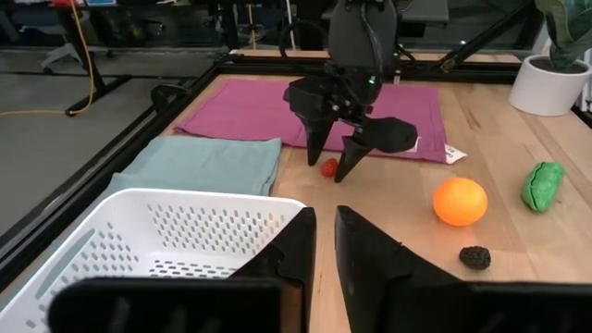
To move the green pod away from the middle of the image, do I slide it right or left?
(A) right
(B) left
A
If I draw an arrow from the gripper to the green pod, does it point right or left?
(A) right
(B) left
A
